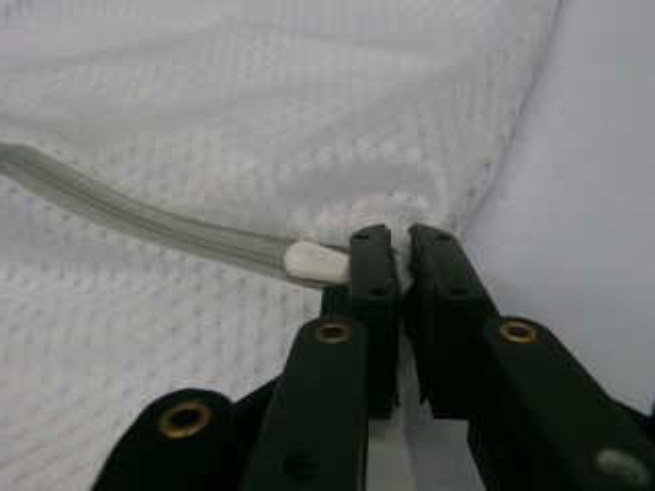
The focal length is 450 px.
Q: What's the depth to point 283,311? [centimeters]
A: 11.7
Q: I need to know which is nearer the camera, point 619,365 or point 76,107.
A: point 619,365
Q: Point 76,107 to point 37,383, how far? [centimeters]
A: 12.1
Q: What distance is point 242,316 from the camera at? [centimeters]
A: 11.8
Q: Point 37,383 is how far from the camera? [centimeters]
A: 11.6
Q: What is the distance between the camera and point 252,320? [centimeters]
A: 11.7
